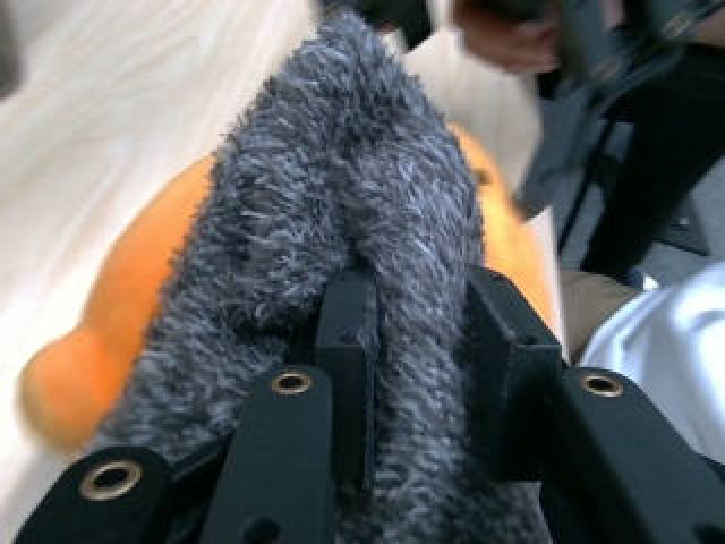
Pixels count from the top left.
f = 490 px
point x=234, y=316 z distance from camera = 0.089 metres.
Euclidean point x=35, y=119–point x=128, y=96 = 0.047 metres.
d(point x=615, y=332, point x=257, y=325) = 0.320 metres.
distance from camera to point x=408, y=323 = 0.087 metres.
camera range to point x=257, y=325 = 0.090 metres.
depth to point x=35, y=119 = 0.249 metres.
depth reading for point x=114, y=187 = 0.233 metres.
